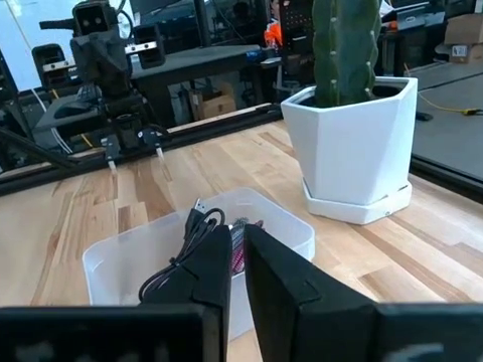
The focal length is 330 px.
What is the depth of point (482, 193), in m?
0.374
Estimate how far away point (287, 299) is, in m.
0.063
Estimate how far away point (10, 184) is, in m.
0.712
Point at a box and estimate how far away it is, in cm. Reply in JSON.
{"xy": [212, 105], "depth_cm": 345.8}
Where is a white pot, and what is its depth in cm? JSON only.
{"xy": [350, 139], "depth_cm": 33.8}
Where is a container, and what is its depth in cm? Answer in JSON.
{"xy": [127, 256], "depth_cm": 34.0}
